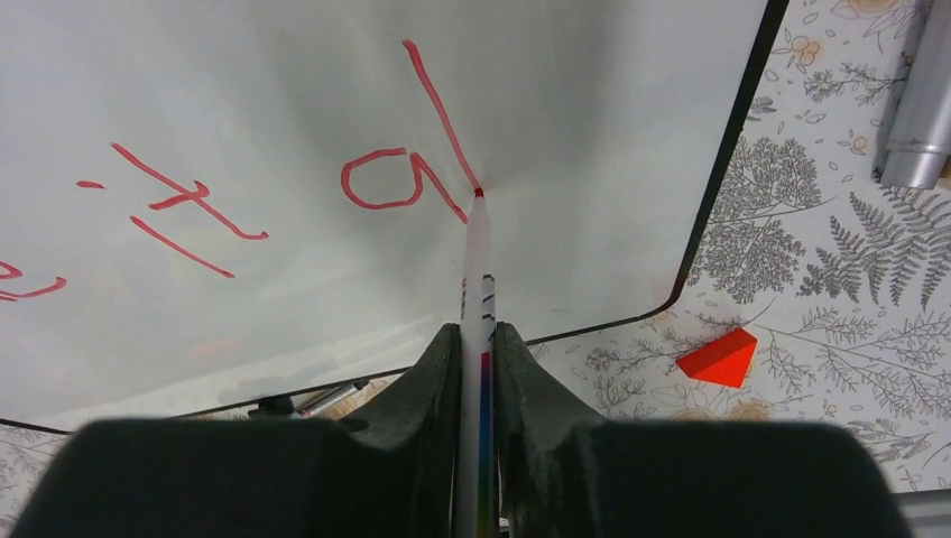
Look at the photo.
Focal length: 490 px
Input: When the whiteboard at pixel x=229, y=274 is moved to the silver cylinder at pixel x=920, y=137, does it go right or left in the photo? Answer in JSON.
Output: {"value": "right"}
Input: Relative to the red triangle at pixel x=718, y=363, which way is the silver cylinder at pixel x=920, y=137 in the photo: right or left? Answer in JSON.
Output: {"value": "right"}
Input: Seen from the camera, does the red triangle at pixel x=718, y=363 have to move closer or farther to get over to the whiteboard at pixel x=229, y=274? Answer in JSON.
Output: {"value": "closer"}
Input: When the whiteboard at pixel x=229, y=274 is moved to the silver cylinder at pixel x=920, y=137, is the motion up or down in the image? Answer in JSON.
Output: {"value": "up"}
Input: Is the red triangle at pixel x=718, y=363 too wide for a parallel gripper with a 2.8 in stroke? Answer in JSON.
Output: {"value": false}
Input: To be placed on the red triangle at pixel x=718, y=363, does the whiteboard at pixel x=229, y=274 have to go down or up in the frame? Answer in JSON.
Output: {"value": "down"}
